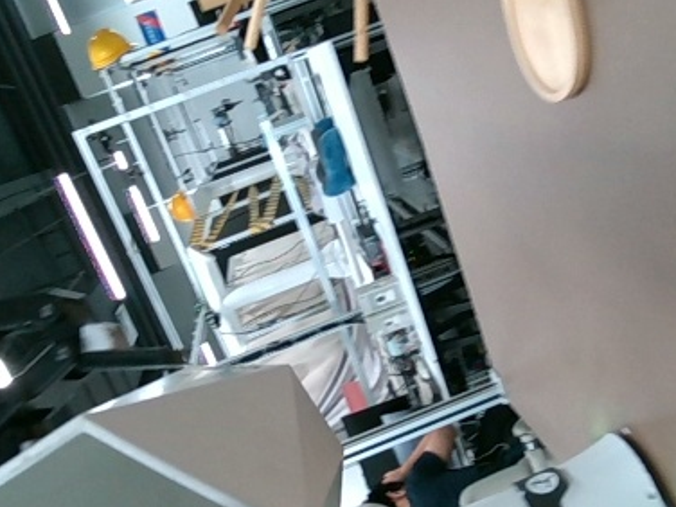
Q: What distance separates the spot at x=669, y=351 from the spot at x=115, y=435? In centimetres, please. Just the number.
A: 61.0
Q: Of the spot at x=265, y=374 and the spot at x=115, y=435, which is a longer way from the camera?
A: spot at x=265, y=374
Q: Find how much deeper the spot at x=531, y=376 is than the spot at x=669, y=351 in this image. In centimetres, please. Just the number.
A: 57.3
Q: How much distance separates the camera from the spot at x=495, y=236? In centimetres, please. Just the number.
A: 111.8
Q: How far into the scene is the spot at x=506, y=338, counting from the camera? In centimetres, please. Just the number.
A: 130.3
